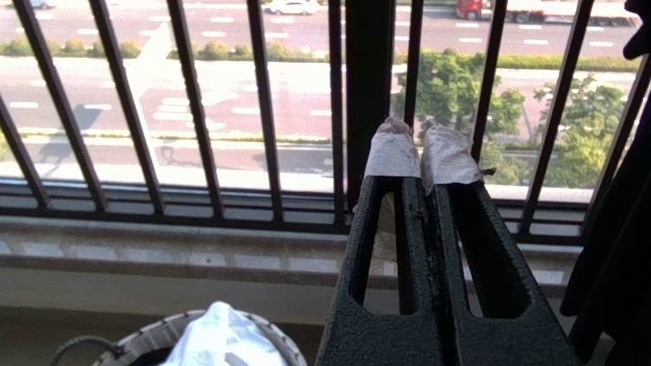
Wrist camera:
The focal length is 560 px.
What's the depth of pixel (x=244, y=22) in this frame in m? Number only.
0.94
Please compare pixel (x=87, y=122) and pixel (x=467, y=59) and say which is nearer to the camera.
pixel (x=467, y=59)
How much is the distance from pixel (x=467, y=59) to pixel (x=129, y=189) in m? Number only.
0.76
Say the depth of pixel (x=117, y=259). Use m. Number only.
1.22
What depth would a depth sensor at the camera report for pixel (x=107, y=224) in m? Number only.
1.27
How far do you reckon pixel (x=117, y=259) is from pixel (x=87, y=122) in m? Number only.
0.29
Measure pixel (x=244, y=22) to pixel (x=214, y=51), straight line. Use m. Number only.
0.08
Out of pixel (x=129, y=189) and pixel (x=214, y=51), which one is the farther away?
pixel (x=129, y=189)
